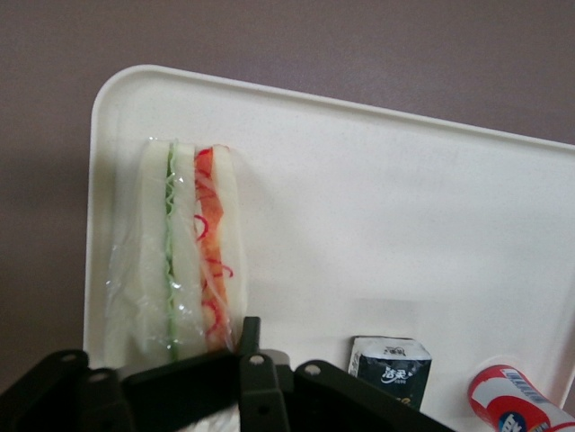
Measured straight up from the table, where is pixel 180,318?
9.6 cm.
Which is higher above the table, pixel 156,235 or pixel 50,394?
Pixel 50,394.
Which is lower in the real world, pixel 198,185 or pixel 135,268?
Pixel 198,185.
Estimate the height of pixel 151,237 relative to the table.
7.8 cm.
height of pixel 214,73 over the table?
0.0 cm.
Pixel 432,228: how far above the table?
0.0 cm.
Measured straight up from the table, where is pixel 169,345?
10.2 cm.
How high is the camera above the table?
23.3 cm.
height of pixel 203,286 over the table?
8.9 cm.
